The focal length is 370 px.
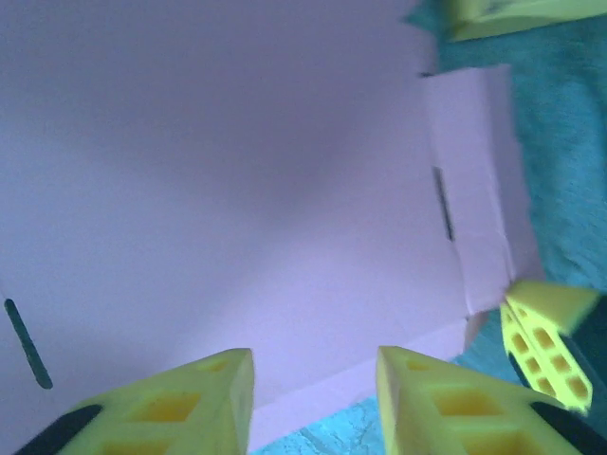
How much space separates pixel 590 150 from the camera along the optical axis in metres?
0.27

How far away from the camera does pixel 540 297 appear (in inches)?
7.69

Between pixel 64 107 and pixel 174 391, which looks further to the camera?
pixel 64 107

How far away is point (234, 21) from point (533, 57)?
0.20 metres

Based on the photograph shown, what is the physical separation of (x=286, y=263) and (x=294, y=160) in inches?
2.19

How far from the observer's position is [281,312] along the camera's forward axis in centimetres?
20.7

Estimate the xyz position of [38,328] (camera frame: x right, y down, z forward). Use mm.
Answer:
(-124, 46, 169)

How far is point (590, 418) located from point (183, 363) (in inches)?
7.68

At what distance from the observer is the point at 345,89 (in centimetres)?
20.4

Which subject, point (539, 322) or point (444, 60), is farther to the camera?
point (444, 60)

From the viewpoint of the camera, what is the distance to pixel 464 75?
219mm

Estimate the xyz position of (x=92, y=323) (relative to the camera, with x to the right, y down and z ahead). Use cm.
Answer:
(-10.3, 4.6, 17.6)

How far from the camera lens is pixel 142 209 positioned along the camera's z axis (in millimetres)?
178

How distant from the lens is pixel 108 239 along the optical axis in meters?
0.17

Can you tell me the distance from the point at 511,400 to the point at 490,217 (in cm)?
17.3

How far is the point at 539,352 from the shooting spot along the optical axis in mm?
191

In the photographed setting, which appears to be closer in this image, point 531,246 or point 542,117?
point 531,246

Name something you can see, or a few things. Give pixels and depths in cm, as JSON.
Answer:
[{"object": "pink box", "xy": [237, 189], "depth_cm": 19.2}]
